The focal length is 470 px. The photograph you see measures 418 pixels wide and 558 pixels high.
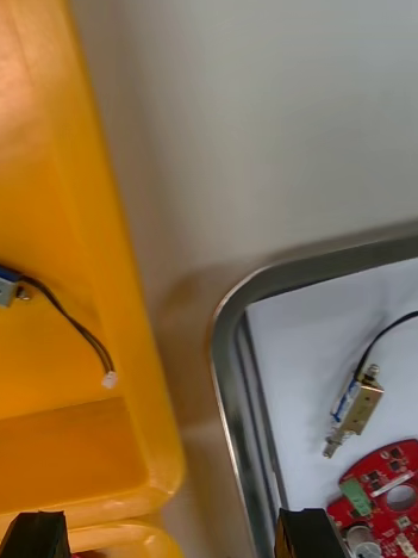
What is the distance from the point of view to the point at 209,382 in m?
0.254

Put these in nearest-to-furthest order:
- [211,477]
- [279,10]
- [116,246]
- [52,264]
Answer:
1. [116,246]
2. [279,10]
3. [52,264]
4. [211,477]

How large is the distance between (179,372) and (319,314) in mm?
80

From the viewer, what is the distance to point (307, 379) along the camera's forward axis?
0.256 m

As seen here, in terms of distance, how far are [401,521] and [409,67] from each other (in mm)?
254

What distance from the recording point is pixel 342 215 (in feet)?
0.754

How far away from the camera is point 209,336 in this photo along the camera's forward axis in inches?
8.28

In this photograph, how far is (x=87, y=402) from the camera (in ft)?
0.811

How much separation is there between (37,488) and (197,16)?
21.2 centimetres

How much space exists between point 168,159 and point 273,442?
0.547ft

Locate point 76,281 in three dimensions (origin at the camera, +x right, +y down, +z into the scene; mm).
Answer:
(-64, 2, 224)

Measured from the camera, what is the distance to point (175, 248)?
226mm

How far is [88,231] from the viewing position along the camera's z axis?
0.495 ft

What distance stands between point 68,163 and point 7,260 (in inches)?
3.68

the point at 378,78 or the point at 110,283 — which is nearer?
the point at 110,283

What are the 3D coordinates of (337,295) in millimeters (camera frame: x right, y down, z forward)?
(64, 8, 241)

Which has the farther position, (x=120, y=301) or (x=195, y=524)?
(x=195, y=524)

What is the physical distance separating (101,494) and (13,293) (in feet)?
0.316

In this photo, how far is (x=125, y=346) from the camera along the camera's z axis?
0.545 feet

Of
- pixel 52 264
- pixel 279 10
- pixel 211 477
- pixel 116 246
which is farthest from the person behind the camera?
pixel 211 477

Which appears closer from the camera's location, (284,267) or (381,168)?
(284,267)

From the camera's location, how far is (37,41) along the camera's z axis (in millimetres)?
131

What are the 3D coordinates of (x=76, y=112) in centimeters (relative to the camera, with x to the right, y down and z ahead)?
(-3.9, -4.9, 13.8)
